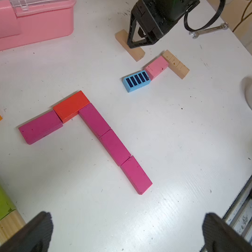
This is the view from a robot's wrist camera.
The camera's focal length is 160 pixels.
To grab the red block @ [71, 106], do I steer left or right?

Left.

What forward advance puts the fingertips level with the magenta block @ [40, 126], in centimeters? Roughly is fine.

17 cm.

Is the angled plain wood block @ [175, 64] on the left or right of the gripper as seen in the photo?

Right.

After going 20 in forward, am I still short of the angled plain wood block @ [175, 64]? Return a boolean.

False

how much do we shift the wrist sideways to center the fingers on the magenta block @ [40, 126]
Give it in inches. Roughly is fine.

6 in left.

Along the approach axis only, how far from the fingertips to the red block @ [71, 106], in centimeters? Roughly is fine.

21 cm.

